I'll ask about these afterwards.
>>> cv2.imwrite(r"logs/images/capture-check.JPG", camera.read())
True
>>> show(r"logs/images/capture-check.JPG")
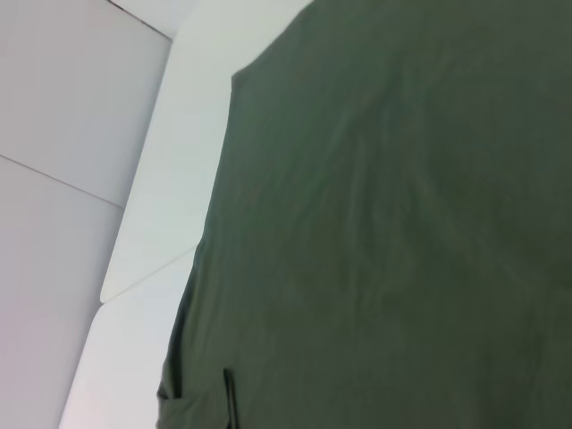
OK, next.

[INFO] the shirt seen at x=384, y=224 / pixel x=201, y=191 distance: 35cm
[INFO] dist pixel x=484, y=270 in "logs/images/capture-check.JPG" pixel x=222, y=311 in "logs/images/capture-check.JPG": 27cm
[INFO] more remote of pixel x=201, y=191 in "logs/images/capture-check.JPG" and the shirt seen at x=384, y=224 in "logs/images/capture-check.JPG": pixel x=201, y=191 in "logs/images/capture-check.JPG"
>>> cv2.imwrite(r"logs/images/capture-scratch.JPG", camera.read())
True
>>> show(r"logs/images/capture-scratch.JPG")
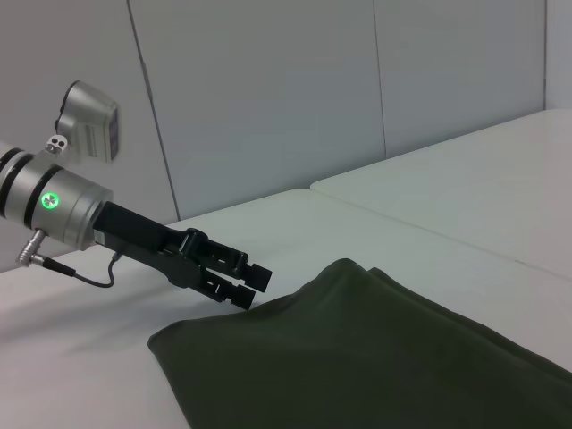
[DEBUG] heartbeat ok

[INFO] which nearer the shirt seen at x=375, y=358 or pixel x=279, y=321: the shirt seen at x=375, y=358
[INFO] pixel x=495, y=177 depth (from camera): 76cm
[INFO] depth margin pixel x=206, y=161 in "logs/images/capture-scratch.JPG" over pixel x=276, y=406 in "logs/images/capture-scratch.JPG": 45cm
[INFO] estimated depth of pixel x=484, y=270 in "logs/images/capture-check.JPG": 27cm
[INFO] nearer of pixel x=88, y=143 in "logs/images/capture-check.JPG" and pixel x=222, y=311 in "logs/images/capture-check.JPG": pixel x=222, y=311 in "logs/images/capture-check.JPG"
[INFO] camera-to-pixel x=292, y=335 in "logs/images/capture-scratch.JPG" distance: 43cm
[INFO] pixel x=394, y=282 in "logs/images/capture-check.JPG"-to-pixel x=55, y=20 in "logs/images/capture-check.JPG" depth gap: 64cm
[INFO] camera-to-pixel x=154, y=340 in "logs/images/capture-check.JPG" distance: 60cm
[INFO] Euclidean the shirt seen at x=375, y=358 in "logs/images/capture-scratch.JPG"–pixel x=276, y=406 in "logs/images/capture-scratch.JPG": 8cm
